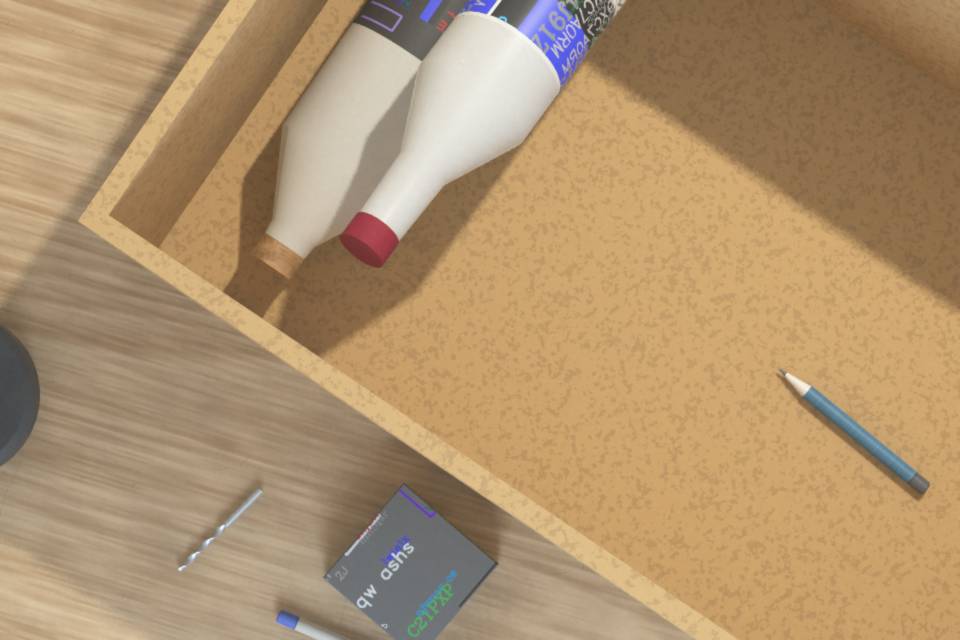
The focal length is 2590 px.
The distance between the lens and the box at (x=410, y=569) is 163 cm.
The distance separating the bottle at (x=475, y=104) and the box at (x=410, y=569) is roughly 32 cm.
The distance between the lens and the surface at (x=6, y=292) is 168 cm.
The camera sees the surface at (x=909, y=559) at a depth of 166 cm.
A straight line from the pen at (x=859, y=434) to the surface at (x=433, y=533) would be 28 cm long.
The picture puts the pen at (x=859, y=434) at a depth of 166 cm.
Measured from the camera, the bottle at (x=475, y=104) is 150 cm away.
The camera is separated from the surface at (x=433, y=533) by 164 cm.
